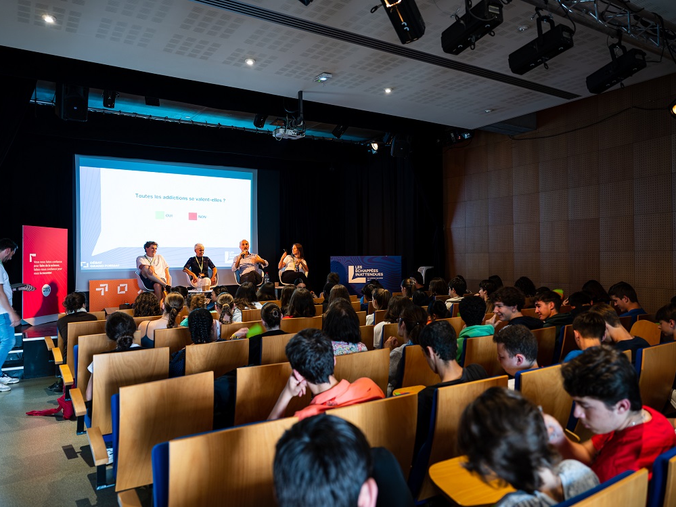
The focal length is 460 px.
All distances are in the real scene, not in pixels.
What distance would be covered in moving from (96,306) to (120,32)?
217 inches

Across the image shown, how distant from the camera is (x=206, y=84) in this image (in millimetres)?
6360

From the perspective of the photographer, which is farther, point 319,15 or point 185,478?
point 319,15

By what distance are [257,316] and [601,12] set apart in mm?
4610

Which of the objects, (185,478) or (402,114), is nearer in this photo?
(185,478)

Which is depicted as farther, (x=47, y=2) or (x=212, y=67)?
(x=212, y=67)

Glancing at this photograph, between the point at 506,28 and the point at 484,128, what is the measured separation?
4076mm

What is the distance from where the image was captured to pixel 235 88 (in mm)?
6569

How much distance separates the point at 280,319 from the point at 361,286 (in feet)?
19.0

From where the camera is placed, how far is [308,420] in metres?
1.09

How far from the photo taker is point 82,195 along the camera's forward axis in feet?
29.7

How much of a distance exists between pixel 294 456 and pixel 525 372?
1602 millimetres

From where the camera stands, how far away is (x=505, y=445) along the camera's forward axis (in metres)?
1.08

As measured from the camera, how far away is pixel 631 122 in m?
7.05

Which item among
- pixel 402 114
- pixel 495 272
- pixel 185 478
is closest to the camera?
pixel 185 478

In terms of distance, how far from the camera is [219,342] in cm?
322

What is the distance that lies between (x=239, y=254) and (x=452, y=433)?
8489 millimetres

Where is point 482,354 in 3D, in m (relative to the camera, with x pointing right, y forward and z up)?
(1.03, 3.28, -0.72)

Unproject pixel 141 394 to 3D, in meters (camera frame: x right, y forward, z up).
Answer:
(-0.90, 2.10, -0.64)

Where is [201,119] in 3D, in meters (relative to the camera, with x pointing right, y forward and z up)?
(-2.85, 9.63, 2.79)

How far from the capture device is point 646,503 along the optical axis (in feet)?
4.35

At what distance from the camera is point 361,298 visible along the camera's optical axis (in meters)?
9.70

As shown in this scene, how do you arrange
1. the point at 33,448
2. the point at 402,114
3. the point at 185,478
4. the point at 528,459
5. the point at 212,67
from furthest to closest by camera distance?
1. the point at 402,114
2. the point at 212,67
3. the point at 33,448
4. the point at 185,478
5. the point at 528,459
